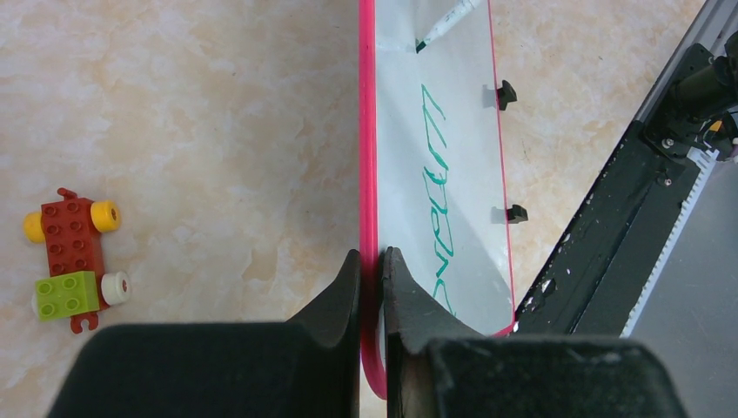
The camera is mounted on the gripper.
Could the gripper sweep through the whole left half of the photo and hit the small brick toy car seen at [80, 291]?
yes
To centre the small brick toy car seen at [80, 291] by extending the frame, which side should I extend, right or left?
left
